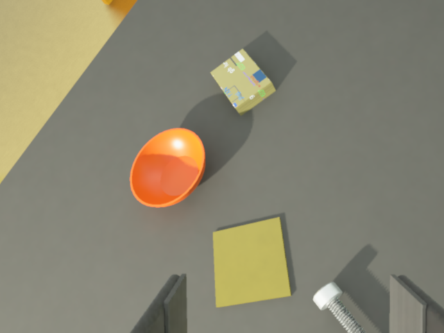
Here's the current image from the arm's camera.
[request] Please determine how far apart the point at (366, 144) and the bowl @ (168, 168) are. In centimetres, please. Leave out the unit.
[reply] 30.7
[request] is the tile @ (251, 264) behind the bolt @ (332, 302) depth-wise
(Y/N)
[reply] Y
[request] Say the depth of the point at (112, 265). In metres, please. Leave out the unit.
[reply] 0.540
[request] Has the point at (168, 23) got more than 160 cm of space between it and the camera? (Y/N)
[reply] N
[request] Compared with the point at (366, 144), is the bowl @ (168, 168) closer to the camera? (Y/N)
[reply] N
